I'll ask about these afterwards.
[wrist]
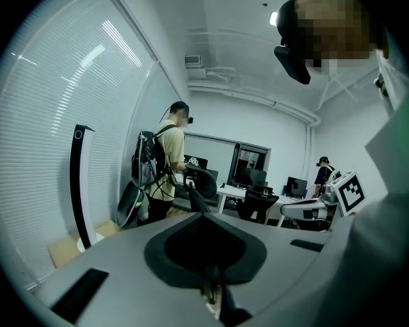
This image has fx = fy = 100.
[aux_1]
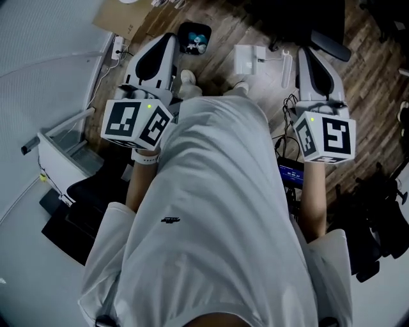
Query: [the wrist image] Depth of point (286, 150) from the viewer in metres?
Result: 2.08
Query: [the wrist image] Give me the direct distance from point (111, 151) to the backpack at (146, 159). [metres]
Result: 0.48
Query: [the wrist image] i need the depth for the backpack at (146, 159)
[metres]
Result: 0.70
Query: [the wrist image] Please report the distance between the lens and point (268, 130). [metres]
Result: 2.13
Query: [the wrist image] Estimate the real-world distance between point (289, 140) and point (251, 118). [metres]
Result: 1.15
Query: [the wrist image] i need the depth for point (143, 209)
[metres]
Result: 1.43
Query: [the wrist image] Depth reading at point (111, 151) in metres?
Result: 0.76
